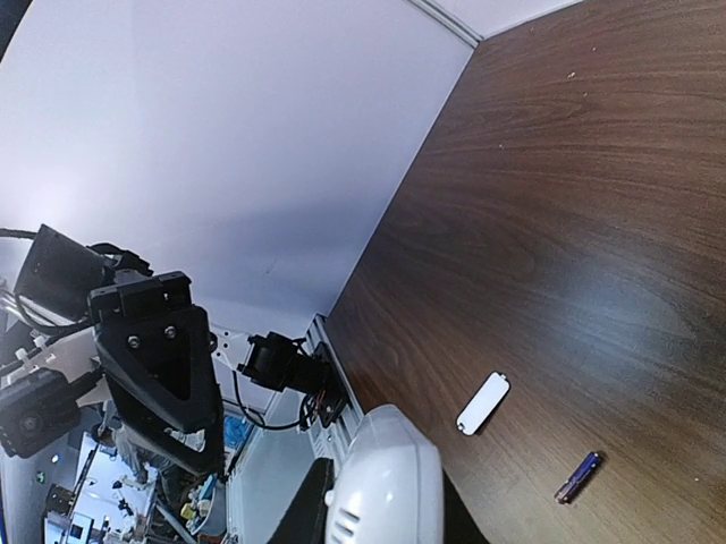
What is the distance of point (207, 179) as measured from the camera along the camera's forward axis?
2.278ft

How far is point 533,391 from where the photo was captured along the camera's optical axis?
0.288m

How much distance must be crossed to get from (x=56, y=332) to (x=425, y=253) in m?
0.463

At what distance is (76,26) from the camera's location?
0.523m

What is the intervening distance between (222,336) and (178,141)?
39.5 cm

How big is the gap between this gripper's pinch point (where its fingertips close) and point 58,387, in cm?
17.8

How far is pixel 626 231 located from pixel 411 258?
1.131ft

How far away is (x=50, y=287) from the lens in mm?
197

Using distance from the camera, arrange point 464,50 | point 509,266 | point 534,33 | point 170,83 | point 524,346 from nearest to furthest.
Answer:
point 524,346 < point 509,266 < point 534,33 < point 170,83 < point 464,50

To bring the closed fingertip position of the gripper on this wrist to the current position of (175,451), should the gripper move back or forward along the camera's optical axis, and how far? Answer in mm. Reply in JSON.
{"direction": "forward", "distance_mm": 67}

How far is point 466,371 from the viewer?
0.372 meters

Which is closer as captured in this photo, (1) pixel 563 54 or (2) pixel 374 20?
(1) pixel 563 54

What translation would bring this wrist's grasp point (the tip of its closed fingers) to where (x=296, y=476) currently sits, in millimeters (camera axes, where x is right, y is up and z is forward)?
(-123, -295, 487)

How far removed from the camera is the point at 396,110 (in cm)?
76.3

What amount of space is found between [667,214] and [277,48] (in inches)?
28.28

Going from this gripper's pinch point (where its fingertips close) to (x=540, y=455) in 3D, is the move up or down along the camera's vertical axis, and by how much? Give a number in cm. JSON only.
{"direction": "down", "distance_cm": 8.8}

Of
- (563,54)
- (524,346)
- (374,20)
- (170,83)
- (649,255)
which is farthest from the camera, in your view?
(374,20)

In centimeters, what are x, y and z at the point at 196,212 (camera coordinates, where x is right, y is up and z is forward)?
(-33.9, 11.3, 70.4)

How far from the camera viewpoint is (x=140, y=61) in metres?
0.593

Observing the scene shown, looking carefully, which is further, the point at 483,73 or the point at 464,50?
the point at 464,50

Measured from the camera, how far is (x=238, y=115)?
0.679m

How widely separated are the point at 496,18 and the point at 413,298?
0.601 m

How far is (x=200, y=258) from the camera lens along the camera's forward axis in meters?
0.729

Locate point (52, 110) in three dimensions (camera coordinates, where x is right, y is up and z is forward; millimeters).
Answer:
(-648, 327, 556)

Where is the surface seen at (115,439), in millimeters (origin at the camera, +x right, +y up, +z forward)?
(-2279, -1525, 2712)

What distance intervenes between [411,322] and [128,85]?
0.693m

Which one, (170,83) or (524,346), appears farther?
(170,83)
